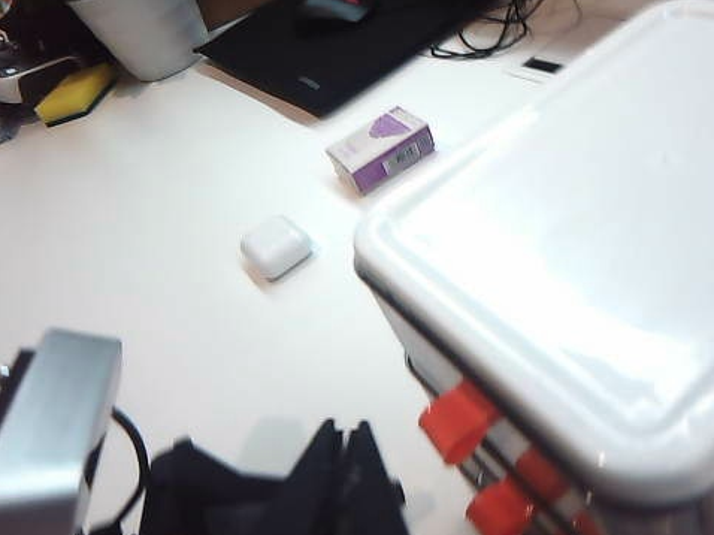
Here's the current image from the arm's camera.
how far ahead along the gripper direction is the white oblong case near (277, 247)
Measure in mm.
323 mm
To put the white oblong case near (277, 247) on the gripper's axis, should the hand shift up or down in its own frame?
Down
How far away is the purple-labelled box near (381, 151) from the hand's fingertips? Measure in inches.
16.9 in
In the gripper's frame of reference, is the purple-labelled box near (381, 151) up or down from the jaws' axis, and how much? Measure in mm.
169 mm down
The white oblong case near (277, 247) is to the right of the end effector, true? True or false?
False
